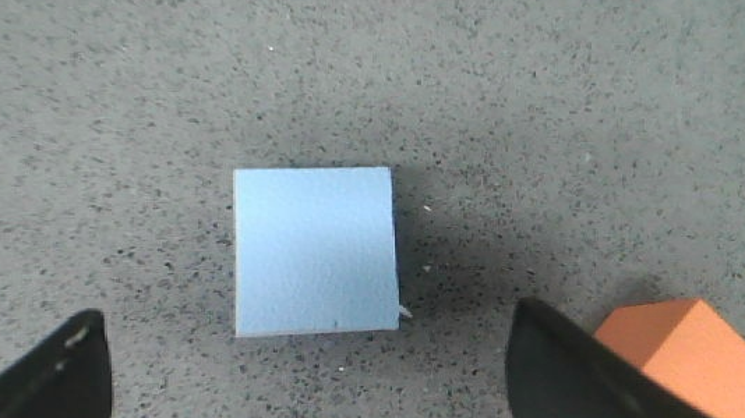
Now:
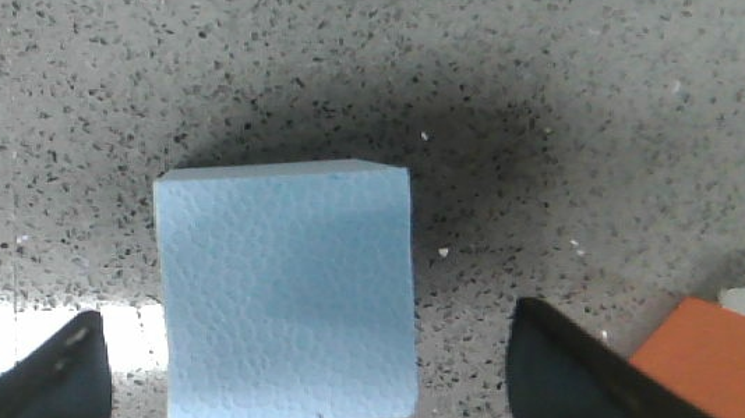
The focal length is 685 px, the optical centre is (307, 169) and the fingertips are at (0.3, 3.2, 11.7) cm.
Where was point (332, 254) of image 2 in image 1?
[341, 217]
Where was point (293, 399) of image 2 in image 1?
[317, 309]
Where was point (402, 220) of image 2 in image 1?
[385, 198]
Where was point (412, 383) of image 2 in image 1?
[395, 305]
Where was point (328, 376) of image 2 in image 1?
[340, 296]
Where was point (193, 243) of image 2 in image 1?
[256, 207]
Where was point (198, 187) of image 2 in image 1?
[260, 173]
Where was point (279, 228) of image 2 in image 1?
[308, 201]
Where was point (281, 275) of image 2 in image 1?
[309, 229]
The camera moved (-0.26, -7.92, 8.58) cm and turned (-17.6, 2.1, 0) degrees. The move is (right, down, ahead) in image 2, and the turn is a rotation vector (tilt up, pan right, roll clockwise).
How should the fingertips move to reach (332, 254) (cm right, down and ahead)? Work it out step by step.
In image 1: (341, 217)
Lens distortion: small
Corrected for the turn = (341, 217) rotated by (17.6, -2.1, 0) degrees = (316, 3)
Shift in y = 3 − 254 = -251 px
Pixels from centre = 3 − 169 = -166 px
Depth = (focal length × move down − pixels from centre × move ahead) ÷ shift = (685 × (-7.92) − (-166) × 8.58) ÷ (-251) = (-5425.2 − (-1424.28)) ÷ (-251) = -4000.92 ÷ (-251) = 15.9 cm
Right of the camera = (x − centre x) × depth ÷ focal length = (332 − 307) × 15.9 ÷ 685 = 0.6 cm
Down from the camera = (y − centre y) × depth ÷ focal length = (254 − 169) × 15.9 ÷ 685 = 2.0 cm
From the fingertips = (right, down, depth) − fingertips = (0.6, 2.0, 15.9) − (0.3, 3.2, 11.7) = (0.3, -1.2, 4.2) cm
Would closing now pinch that exact spot? no
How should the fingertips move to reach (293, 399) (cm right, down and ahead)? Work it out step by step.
In image 1: (317, 309)
Lens distortion: small
Corrected for the turn = (317, 309) rotated by (17.6, -2.1, 0) degrees = (292, 96)
Shift in y = 96 − 399 = -303 px
Pixels from centre = 96 − 169 = -73 px
Depth = (focal length × move down − pixels from centre × move ahead) ÷ shift = (685 × (-7.92) − (-73) × 8.58) ÷ (-303) = (-5425.2 − (-626.34)) ÷ (-303) = -4798.86 ÷ (-303) = 15.8 cm
Right of the camera = (x − centre x) × depth ÷ focal length = (293 − 307) × 15.8 ÷ 685 = -0.3 cm
Down from the camera = (y − centre y) × depth ÷ focal length = (399 − 169) × 15.8 ÷ 685 = 5.3 cm
From the fingertips = (right, down, depth) − fingertips = (-0.3, 5.3, 15.8) − (0.3, 3.2, 11.7) = (-0.6, 2.1, 4.1) cm
Would closing now pinch that exact spot? no
